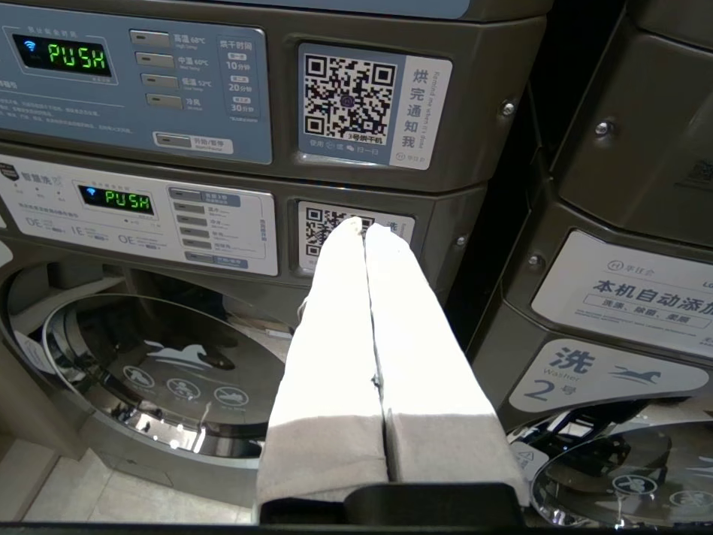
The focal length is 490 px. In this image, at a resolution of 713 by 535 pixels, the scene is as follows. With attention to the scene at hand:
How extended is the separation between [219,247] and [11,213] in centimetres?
21.7

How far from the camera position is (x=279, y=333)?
570 mm

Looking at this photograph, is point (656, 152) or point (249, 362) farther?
point (249, 362)

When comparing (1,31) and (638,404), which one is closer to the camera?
(1,31)

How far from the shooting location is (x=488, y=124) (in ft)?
1.172

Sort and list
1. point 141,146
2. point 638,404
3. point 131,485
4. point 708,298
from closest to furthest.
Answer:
point 141,146
point 708,298
point 638,404
point 131,485

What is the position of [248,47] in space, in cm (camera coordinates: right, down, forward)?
(-6.9, -14.0, 31.0)

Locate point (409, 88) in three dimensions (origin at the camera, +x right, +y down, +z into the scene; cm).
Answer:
(3.4, -11.8, 32.8)

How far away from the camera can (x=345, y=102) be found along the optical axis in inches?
13.42

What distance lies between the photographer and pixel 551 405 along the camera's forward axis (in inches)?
22.50

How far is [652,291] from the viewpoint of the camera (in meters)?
0.420

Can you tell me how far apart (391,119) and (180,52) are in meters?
0.148

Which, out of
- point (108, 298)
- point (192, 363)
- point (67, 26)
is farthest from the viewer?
point (192, 363)

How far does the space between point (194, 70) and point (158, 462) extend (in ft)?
2.958

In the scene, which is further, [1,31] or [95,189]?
[95,189]

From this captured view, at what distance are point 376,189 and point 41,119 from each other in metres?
0.269

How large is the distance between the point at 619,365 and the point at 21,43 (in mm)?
572

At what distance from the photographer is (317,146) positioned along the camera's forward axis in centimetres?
36.9

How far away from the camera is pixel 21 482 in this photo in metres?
1.072

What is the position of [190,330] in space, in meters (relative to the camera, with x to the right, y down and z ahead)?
(-0.212, 0.080, 0.616)

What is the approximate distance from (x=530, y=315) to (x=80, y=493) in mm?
1139

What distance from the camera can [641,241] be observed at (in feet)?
1.266

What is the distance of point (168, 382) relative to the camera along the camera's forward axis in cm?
71.9
